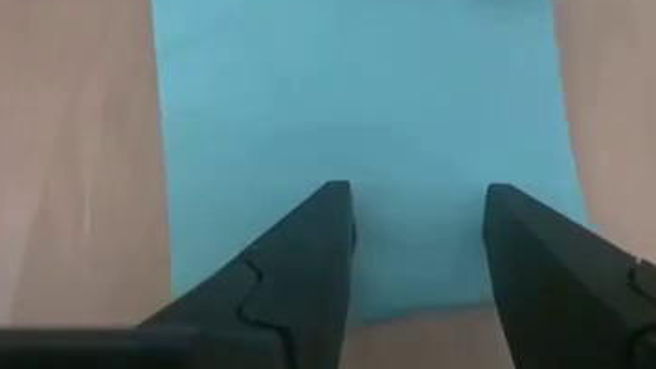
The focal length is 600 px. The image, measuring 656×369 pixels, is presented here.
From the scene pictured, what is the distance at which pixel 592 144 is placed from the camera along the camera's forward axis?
0.364 ft

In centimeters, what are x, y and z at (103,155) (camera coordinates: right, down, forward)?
(-4.0, -0.5, 10.8)

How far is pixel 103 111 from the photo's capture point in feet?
0.361

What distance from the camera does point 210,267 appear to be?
105 mm

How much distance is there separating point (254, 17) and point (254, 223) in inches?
1.59

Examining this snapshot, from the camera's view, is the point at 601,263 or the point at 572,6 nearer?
the point at 601,263

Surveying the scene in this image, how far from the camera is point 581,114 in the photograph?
0.368 feet

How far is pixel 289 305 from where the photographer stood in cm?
6.5

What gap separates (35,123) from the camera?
0.109 metres

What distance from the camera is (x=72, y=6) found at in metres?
0.114

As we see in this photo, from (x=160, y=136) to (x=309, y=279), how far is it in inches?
2.05

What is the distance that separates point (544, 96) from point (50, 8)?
0.321ft

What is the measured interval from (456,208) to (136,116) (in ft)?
0.201

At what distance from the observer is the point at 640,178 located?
0.359 feet

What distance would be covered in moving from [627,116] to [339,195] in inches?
2.39

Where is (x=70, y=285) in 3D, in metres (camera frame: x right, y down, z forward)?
(-0.043, 0.017, 0.103)

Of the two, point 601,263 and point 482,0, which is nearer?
point 601,263

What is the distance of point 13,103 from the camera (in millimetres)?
110

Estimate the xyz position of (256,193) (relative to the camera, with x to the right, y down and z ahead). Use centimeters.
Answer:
(-1.3, 0.1, 10.8)

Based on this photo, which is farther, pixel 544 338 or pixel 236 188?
pixel 236 188

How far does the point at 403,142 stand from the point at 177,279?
47 millimetres
